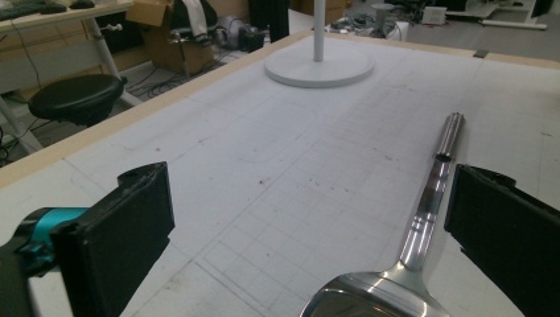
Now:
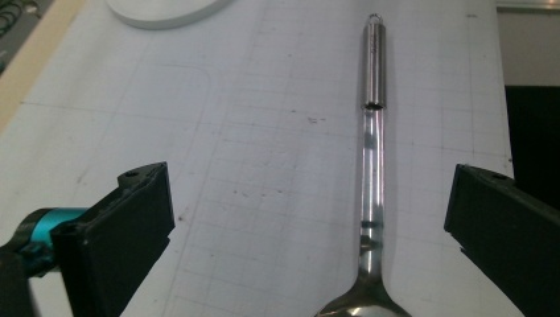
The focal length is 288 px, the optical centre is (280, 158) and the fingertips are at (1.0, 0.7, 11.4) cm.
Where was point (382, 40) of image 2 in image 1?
[461, 126]
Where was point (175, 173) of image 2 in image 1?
[268, 157]
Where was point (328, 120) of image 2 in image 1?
[401, 161]
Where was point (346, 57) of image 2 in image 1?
[428, 128]
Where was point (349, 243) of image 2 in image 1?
[397, 241]
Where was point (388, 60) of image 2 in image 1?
[464, 139]
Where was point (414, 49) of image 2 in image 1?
[488, 139]
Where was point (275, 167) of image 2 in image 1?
[348, 175]
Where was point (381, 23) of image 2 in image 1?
[462, 117]
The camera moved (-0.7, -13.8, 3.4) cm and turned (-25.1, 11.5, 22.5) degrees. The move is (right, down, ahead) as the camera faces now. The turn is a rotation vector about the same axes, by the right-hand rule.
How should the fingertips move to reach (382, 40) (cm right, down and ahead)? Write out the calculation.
Match in image 1: (461, 126)
Lens distortion: small
With the camera's turn undone = (461, 126) rotated by (25.1, -11.5, -22.5) degrees = (363, -72)
Disparity in y = -72 - 40 = -112 px
Pixels from centre = -72 - 158 = -230 px
Depth = (focal length · move down - pixels from centre · move ahead) / disparity = (288 · (-13.8) - (-230) · 3.4) / (-112) = (-3974.4 - (-782)) / (-112) = -3192.4 / (-112) = 28.5 cm
Right of the camera ≈ 10.2 cm
Down from the camera ≈ -11.8 cm
From the fingertips = (right, down, depth) - fingertips = (10.2, -11.8, 28.5) - (1.0, 0.7, 11.4) = (9.2, -12.5, 17.1) cm
Between the fingers? no
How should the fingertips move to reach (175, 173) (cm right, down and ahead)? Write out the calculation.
Match in image 1: (268, 157)
Lens distortion: small
With the camera's turn undone = (268, 157) rotated by (25.1, -11.5, -22.5) degrees = (179, 41)
Disparity in y = 41 - 173 = -132 px
Pixels from centre = 41 - 158 = -117 px
Depth = (focal length · move down - pixels from centre · move ahead) / disparity = (288 · (-13.8) - (-117) · 3.4) / (-132) = (-3974.4 - (-397.8)) / (-132) = -3576.6 / (-132) = 27.1 cm
Right of the camera = (x - centre x) · depth / focal length = (175 - 280) · 27.1 / 288 = -9.9 cm
Down from the camera = (y - centre y) · depth / focal length = (173 - 158) · 27.1 / 288 = 1.4 cm
From the fingertips = (right, down, depth) - fingertips = (-9.9, 1.4, 27.1) - (1.0, 0.7, 11.4) = (-10.9, 0.7, 15.7) cm
Between the fingers? no
